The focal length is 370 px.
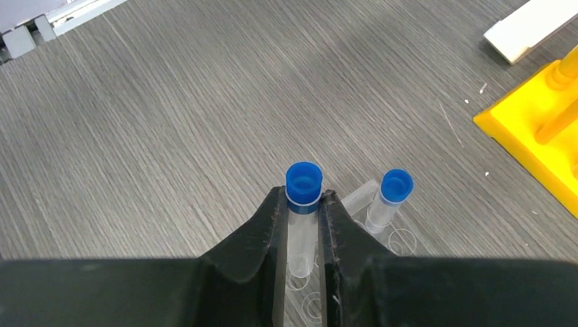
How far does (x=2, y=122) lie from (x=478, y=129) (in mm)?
347

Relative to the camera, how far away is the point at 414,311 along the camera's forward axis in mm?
31

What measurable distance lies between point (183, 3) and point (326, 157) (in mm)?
185

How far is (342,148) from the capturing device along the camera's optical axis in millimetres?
255

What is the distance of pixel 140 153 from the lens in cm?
26.7

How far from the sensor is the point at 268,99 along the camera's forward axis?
0.274 meters

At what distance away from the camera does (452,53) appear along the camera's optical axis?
276mm

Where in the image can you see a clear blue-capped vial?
[303, 181]

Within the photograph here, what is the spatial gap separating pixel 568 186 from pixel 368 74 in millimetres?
150

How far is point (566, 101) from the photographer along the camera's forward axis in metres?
0.238

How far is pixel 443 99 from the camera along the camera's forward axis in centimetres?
26.3

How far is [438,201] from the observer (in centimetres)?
23.6

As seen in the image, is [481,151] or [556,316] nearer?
[556,316]

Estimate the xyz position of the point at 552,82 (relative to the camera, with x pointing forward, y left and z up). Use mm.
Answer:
(240, -179, 55)

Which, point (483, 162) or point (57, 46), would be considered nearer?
point (483, 162)

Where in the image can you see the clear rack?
(399, 239)

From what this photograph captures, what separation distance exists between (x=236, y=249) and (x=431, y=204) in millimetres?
183

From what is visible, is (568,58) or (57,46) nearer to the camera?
(568,58)

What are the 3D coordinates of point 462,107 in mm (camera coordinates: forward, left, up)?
(259, -124, 40)
